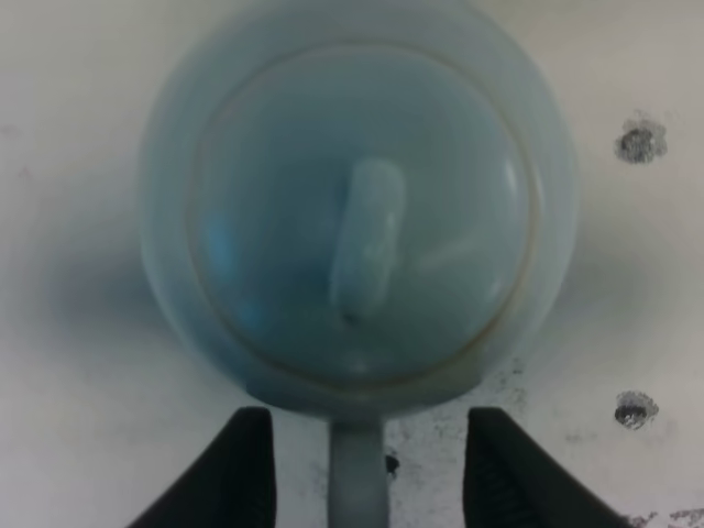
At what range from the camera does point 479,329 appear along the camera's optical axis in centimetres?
9.4

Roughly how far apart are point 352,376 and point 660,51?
0.376 ft

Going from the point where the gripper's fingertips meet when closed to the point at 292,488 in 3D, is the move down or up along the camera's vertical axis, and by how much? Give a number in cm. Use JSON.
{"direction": "down", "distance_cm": 2.8}

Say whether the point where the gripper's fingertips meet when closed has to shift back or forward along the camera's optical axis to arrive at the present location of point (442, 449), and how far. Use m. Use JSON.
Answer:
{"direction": "forward", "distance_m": 0.054}

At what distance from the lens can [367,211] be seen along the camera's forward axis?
0.278 ft

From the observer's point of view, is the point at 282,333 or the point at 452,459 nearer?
the point at 282,333

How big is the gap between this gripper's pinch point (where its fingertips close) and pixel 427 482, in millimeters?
64

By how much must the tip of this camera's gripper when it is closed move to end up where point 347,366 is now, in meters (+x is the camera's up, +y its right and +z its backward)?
(0.016, -0.005, 0.030)

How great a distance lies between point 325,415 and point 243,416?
0.067ft

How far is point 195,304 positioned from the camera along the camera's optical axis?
0.319 feet

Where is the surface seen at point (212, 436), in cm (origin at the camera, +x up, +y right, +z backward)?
(-4.3, -3.8, -17.4)

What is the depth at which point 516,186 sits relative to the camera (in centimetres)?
9.1

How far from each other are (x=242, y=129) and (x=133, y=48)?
7.7 cm

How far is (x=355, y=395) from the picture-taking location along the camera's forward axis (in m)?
0.10

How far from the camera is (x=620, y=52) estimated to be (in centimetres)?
15.6

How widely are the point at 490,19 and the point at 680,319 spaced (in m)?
0.09

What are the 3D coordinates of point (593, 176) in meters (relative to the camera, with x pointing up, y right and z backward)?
(0.022, 0.057, -0.162)

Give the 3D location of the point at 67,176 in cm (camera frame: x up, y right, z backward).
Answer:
(2.2, -6.8, -15.7)

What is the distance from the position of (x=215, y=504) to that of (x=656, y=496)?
14.1 centimetres

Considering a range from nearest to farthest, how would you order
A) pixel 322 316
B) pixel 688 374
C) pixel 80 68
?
pixel 322 316
pixel 80 68
pixel 688 374

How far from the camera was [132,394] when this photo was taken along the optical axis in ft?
0.56

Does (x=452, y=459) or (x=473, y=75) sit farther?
(x=452, y=459)

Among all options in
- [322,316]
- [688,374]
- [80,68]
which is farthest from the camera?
[688,374]

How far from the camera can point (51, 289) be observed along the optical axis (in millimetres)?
163

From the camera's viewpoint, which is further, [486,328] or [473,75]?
[473,75]

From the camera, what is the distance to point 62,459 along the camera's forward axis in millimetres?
174
